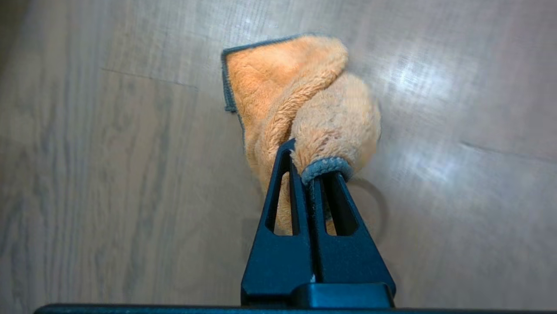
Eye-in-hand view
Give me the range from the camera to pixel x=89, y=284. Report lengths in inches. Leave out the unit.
14.7
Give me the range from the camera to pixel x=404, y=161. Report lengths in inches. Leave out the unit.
10.7
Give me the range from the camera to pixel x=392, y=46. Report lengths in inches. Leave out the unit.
10.3
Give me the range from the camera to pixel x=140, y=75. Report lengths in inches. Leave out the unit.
12.7
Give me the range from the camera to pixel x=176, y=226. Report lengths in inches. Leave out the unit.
13.1
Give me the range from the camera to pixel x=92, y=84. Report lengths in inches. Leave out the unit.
13.5
